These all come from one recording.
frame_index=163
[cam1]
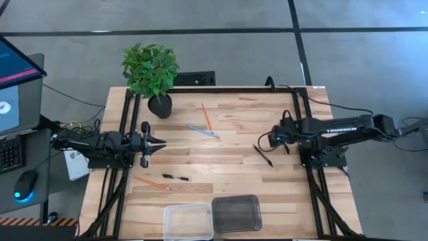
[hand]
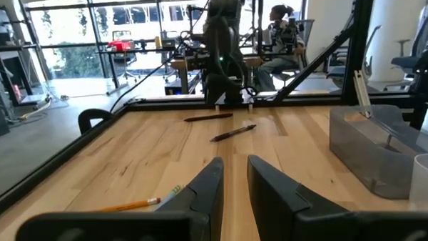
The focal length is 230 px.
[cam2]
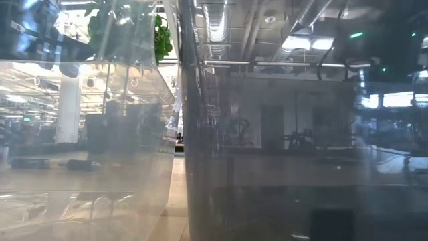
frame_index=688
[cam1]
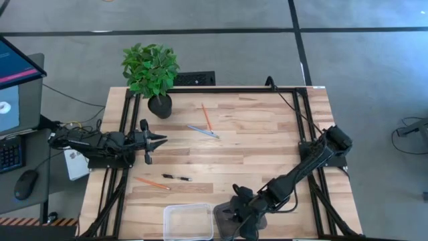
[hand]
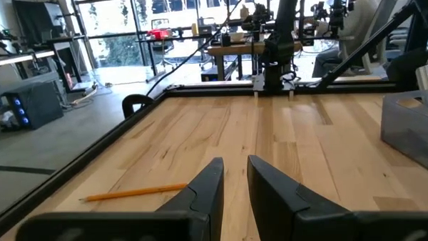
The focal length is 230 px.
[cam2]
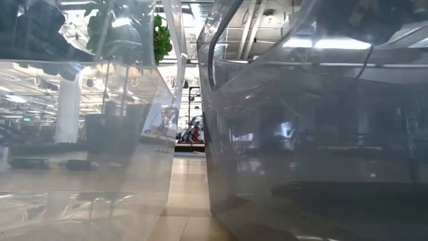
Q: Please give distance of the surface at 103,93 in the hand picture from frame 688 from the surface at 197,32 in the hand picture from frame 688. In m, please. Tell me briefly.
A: roughly 2.10 m
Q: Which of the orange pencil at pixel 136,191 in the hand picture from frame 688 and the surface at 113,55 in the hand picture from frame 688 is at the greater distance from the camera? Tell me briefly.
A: That would be the surface at 113,55 in the hand picture from frame 688.
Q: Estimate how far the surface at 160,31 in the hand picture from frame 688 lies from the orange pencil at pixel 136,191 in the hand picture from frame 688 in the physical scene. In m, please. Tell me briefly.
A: 3.70 m
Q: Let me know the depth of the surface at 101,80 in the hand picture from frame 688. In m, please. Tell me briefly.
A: Depth: 4.33 m.
